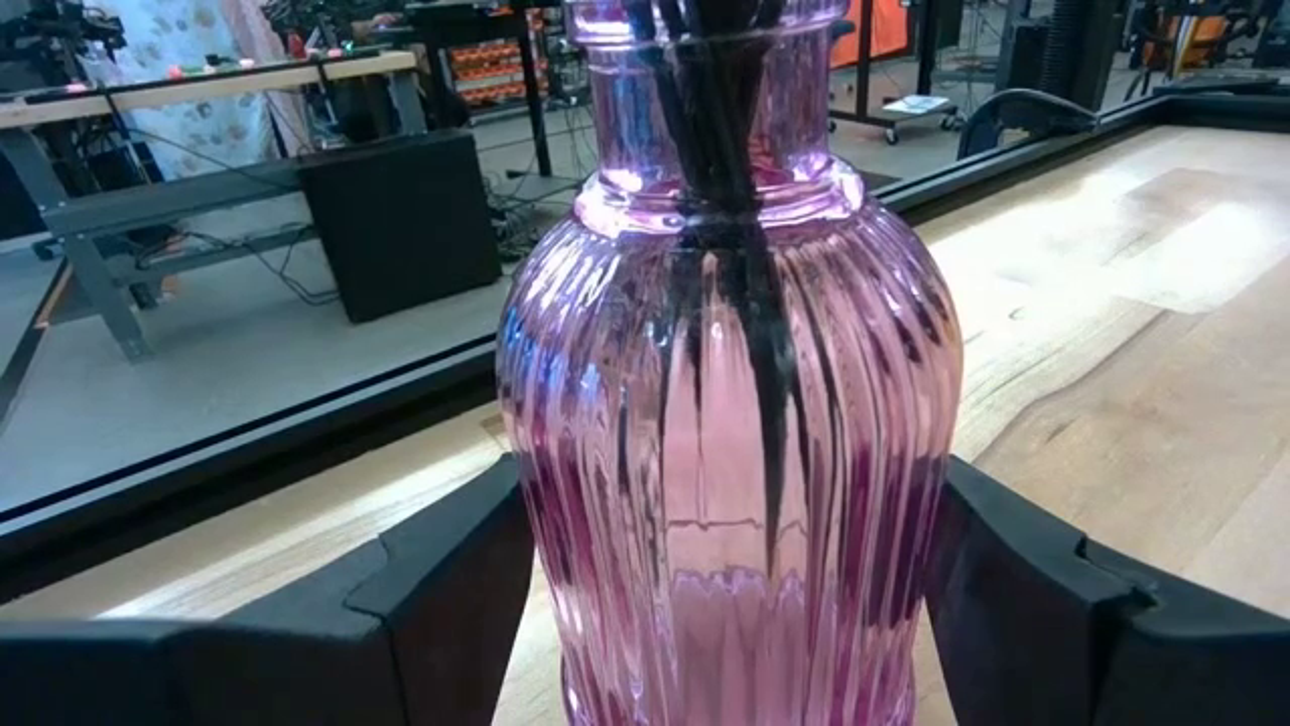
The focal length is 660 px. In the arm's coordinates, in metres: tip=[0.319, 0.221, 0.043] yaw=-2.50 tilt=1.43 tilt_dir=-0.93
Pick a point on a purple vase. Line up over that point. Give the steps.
Purple vase: pixel (728, 444)
Going straight down, the gripper lands at: (717, 691)
Error right in the picture ≈ 0.001 m
Error up in the picture ≈ -0.026 m, after correcting for the viewing angle (in raw pixels, the point is above the landing spot)
Picture right, in the arm's axes = (cos(yaw), sin(yaw)) = (cos(-2.50), sin(-2.50)) = (-0.801, -0.598)
Picture up, in the arm's axes = (-sin(yaw), cos(yaw)) = (0.598, -0.801)
Move = error right × picture right + error up × picture up = 0.001 × (-0.801, -0.598) + (-0.026) × (0.598, -0.801) = (-0.016, 0.020) m
Goal = tip + move = (0.319, 0.221) + (-0.016, 0.020) = (0.303, 0.241) m
Length of the move = √((-0.016)² + 0.020²) = 0.026 m
Lined up before the move (within 0.02 m)? 0.026 ≥ 0.02, so no
